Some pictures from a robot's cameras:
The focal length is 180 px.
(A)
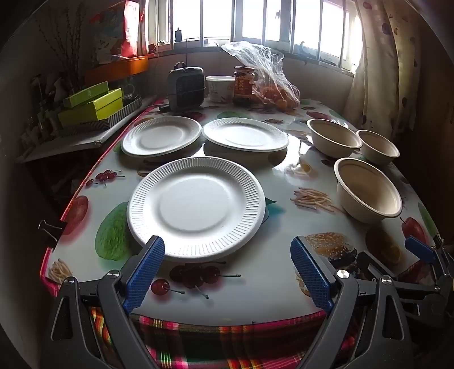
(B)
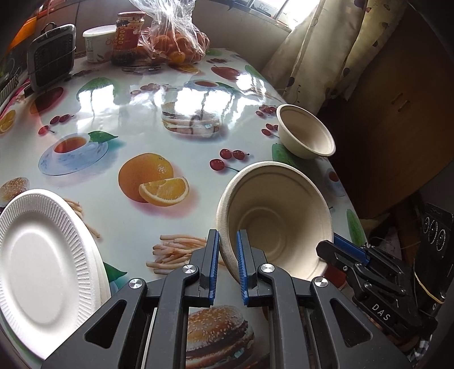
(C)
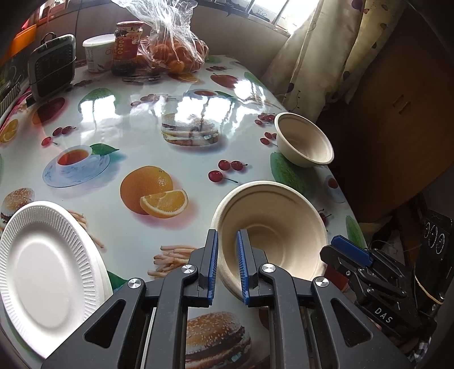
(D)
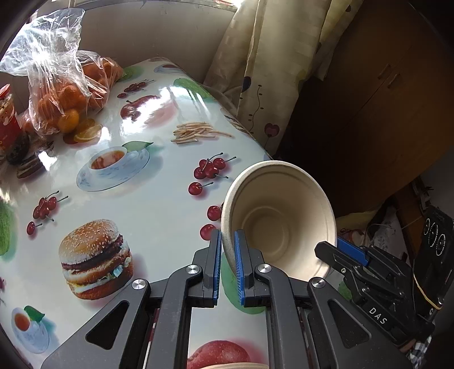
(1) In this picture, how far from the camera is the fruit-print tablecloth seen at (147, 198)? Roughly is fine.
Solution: 194 millimetres.
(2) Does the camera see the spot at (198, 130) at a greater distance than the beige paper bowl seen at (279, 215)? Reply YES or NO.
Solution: YES.
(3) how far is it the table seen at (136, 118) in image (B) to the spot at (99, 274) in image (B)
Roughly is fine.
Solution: 206 millimetres.
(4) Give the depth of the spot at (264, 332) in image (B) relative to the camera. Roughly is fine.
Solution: 143 millimetres.
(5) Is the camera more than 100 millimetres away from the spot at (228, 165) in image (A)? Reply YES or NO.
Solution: YES.
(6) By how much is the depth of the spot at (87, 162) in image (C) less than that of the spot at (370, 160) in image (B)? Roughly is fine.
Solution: 505 millimetres.
